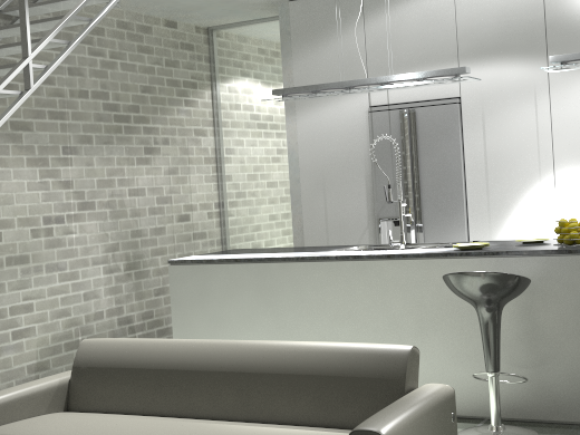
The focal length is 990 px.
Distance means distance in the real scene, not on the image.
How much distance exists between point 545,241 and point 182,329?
245cm

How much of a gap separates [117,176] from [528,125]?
327 cm

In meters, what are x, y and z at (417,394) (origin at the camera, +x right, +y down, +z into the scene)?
(0.52, 0.72, 4.05)

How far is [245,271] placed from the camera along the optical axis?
6.44 metres

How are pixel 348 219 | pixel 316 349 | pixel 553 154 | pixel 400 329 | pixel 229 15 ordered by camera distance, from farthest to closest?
pixel 229 15, pixel 348 219, pixel 553 154, pixel 400 329, pixel 316 349

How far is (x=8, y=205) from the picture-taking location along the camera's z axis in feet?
22.7

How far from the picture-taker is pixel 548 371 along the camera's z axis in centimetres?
560

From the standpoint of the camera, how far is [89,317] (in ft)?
25.2

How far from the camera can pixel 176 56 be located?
8.93m

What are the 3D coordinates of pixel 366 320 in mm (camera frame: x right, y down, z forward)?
(466, 631, 6079)

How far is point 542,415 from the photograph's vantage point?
5624 millimetres

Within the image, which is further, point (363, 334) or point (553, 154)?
point (553, 154)

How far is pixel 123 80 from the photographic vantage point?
8188 millimetres

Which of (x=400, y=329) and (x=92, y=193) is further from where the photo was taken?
(x=92, y=193)

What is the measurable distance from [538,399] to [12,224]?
374 centimetres

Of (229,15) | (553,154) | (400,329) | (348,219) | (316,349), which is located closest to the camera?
(316,349)

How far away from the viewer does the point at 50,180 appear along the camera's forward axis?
733 cm

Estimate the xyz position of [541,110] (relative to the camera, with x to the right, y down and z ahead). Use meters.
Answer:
(1.87, -0.79, 7.41)

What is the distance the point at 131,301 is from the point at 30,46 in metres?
2.89

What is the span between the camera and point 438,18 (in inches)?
304

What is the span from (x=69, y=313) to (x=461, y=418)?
10.3ft

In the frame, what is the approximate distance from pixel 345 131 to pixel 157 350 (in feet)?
12.4

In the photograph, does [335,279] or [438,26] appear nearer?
[335,279]
